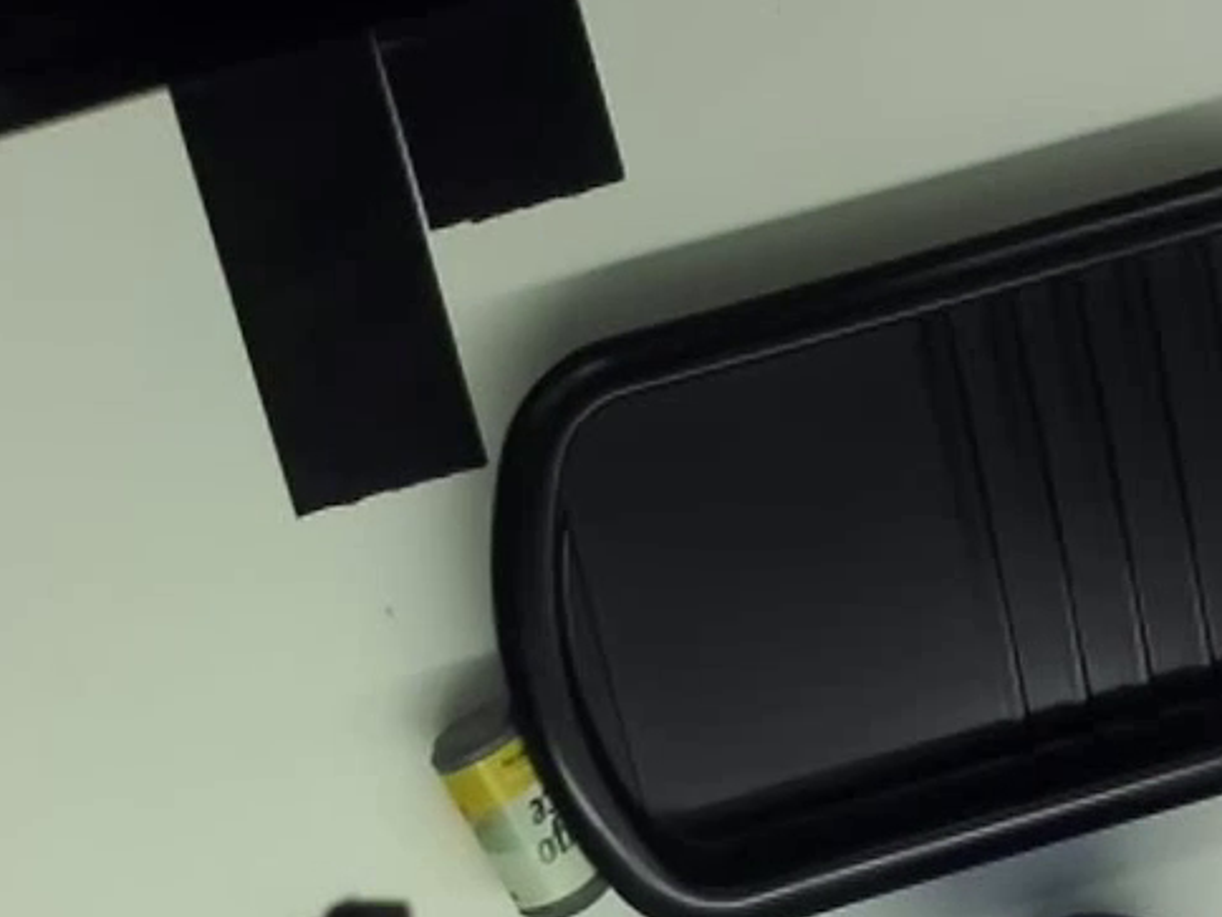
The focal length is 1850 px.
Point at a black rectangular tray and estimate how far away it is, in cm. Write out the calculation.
Pixel: (791, 572)
Edge pixels: (922, 253), (1082, 832)
Span in pixels = sqrt((1082 - 922)^2 + (832 - 253)^2) = 601 px
True span ≈ 15.2 cm
Depth = focal length * true span / span in pixels = 1850 * 15.2 / 601 = 46.8 cm
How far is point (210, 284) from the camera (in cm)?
46.0
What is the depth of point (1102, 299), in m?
0.469
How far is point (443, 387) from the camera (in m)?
0.472
